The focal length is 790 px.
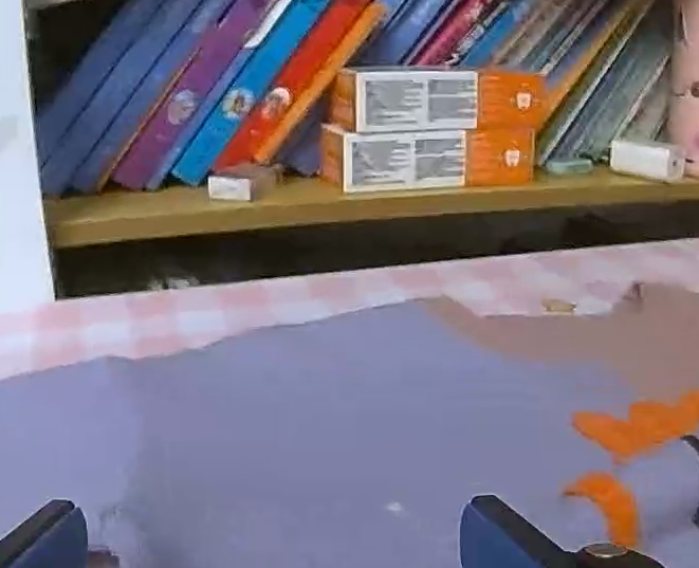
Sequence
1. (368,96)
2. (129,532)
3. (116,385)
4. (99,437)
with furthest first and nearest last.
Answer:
(368,96), (116,385), (99,437), (129,532)

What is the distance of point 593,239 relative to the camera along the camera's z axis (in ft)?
1.971

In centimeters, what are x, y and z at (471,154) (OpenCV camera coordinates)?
(8.5, -8.9, 53.8)

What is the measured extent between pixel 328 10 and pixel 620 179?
25.6 centimetres

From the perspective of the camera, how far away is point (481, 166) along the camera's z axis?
543 mm

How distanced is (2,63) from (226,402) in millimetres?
241

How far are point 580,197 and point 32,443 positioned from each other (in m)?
0.433

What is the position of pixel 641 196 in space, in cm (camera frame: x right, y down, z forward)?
(22.8, -6.9, 58.4)

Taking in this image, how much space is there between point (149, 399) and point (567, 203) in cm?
37.5

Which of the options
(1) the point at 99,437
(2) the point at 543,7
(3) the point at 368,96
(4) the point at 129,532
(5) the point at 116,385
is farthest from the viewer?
(2) the point at 543,7

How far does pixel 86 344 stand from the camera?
380 millimetres

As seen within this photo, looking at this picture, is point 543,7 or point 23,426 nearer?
point 23,426

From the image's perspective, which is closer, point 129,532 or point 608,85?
point 129,532

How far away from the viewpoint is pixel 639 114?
2.088 feet

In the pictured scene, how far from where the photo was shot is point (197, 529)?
0.721ft

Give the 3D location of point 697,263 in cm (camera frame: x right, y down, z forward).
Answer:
(24.4, -1.6, 51.7)

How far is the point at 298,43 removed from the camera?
0.534 metres

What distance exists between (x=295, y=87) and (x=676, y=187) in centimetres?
30.6

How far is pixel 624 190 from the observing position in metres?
0.578

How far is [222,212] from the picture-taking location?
0.481 meters

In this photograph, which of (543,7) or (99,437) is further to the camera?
(543,7)

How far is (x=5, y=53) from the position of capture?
15.33 inches

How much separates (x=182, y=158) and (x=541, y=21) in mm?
297
